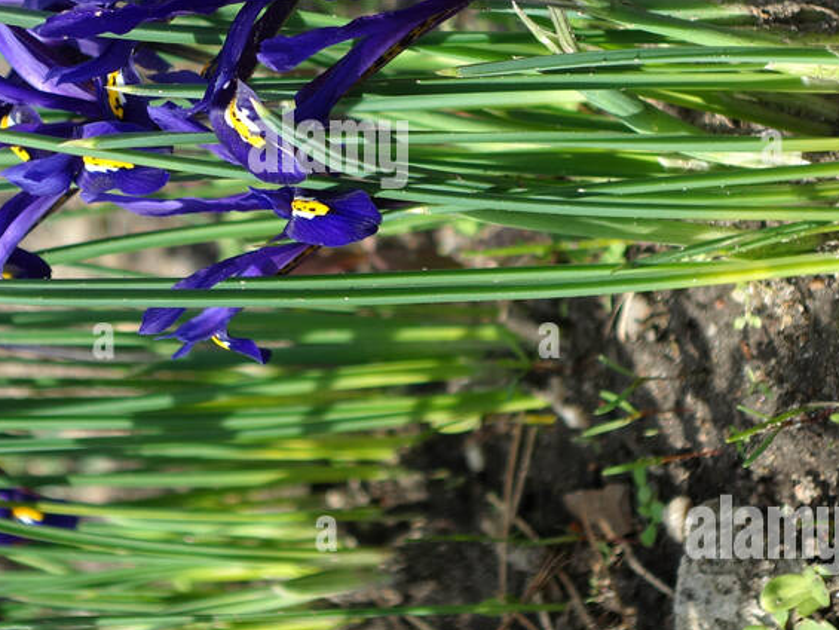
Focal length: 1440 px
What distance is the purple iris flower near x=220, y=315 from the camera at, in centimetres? Roughly 34.1 cm
